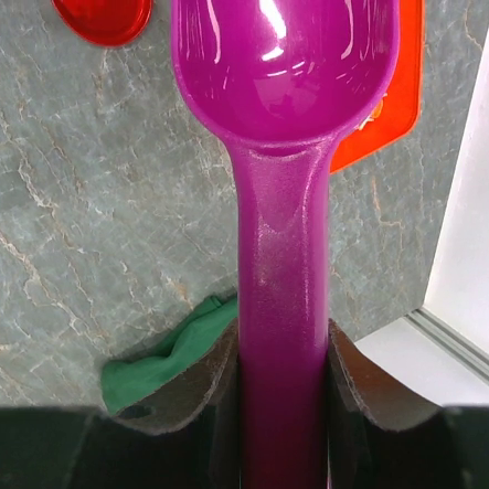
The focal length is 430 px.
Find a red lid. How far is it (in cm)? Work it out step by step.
Position in the image: (109, 22)
Edge pixels: (65, 23), (147, 23)
Apparent span = 147 - 65 = 82 px
Actual span ≈ 5.2 cm
Distance from the camera = focal length * actual span / apparent span = 430 * 5.2 / 82 = 27.3 cm
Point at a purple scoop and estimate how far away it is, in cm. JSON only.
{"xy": [278, 76], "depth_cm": 11.0}
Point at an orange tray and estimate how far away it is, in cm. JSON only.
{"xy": [394, 118], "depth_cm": 46.7}
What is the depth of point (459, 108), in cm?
56.2
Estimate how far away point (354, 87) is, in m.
0.10
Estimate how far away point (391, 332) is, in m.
0.78
